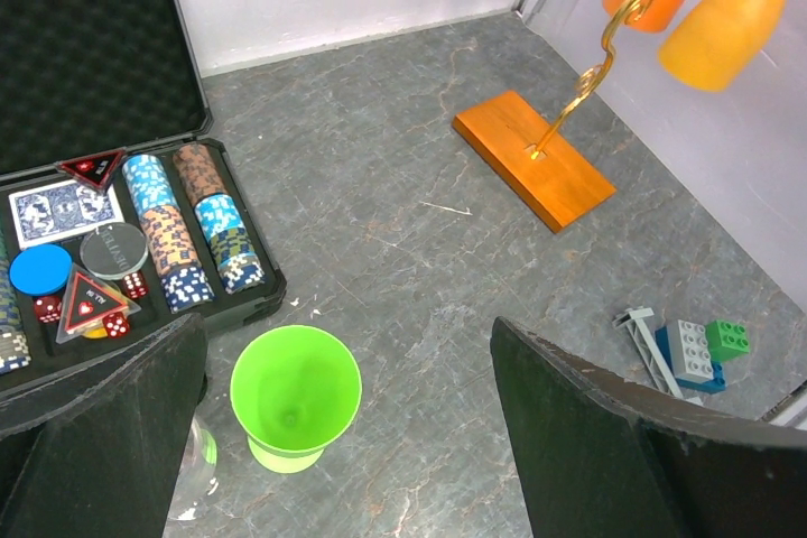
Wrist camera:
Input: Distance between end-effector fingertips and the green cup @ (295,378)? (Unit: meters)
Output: about 0.248m
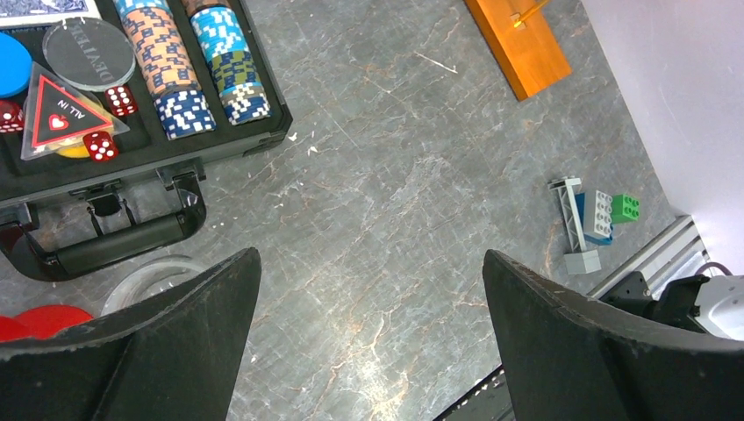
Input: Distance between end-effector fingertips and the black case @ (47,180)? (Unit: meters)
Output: about 0.272m
